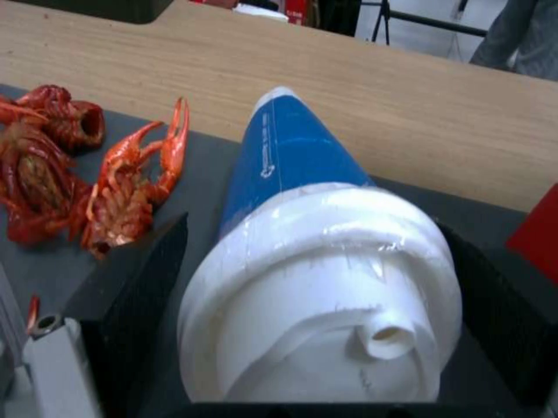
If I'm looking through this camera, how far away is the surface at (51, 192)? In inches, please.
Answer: 6.3 inches.
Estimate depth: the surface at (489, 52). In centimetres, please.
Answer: 137.5 centimetres.
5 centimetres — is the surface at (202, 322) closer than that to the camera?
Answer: No.
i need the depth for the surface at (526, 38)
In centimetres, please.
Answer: 116.0 centimetres.
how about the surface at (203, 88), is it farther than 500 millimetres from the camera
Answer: No.
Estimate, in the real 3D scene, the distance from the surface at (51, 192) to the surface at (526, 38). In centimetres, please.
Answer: 161.1 centimetres.
